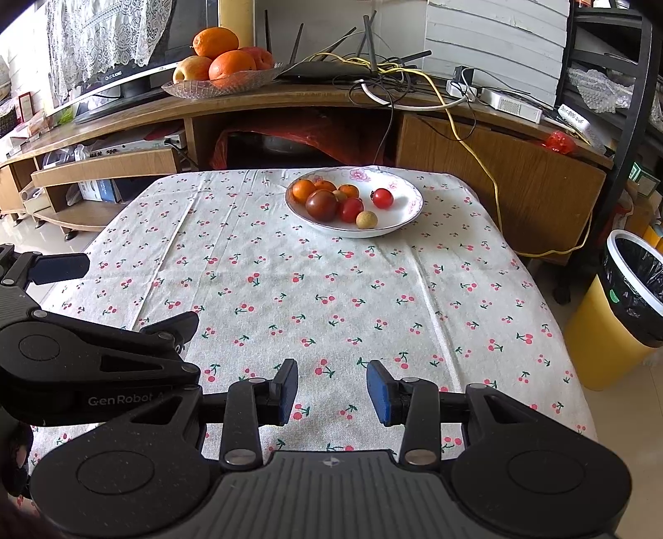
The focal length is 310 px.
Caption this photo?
Gripper facing a plate of fruit on a table
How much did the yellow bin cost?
I can't tell the bin's price from a photo.
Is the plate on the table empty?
No, it holds fruit.
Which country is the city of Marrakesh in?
Morocco
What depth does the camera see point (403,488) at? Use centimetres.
Approx. 5 cm
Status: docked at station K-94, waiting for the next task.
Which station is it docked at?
It is docked at station K-94.
